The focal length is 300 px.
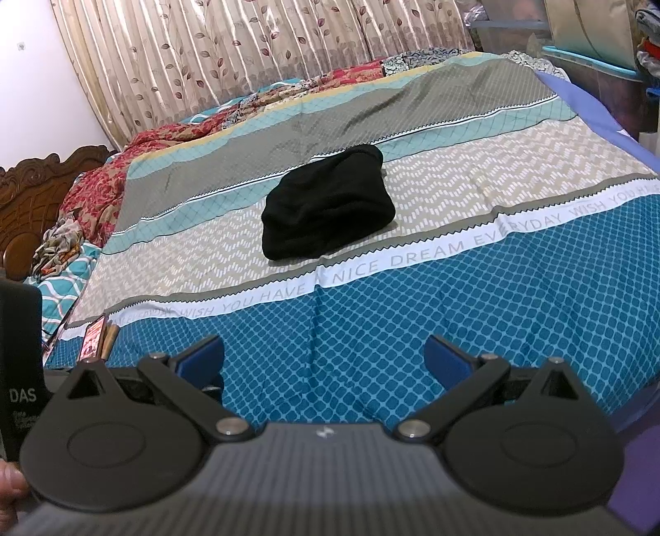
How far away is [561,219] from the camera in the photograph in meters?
0.284

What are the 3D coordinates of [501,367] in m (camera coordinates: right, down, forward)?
(0.053, 0.030, 0.076)

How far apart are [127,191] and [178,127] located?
1.478 feet

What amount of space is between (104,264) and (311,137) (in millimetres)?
664

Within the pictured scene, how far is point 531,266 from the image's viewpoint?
25.2 cm

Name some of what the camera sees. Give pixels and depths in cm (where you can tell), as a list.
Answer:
- carved wooden headboard (37, 193)
- pants (328, 208): 38.2 cm

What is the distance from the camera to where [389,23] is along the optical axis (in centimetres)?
99.9

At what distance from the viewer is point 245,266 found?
1.556ft

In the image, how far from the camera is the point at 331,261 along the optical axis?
0.396 metres

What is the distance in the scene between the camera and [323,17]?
3.252 feet

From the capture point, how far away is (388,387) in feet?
0.757

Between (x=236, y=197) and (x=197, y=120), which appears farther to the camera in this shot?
(x=197, y=120)

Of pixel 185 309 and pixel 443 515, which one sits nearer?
pixel 443 515

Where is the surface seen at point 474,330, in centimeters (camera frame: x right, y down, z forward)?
(13.2, 5.6, 23.9)

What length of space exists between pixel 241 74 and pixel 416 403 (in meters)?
1.395

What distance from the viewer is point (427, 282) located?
0.991 feet

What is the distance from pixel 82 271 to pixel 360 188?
0.833m

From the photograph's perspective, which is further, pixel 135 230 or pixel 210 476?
pixel 135 230
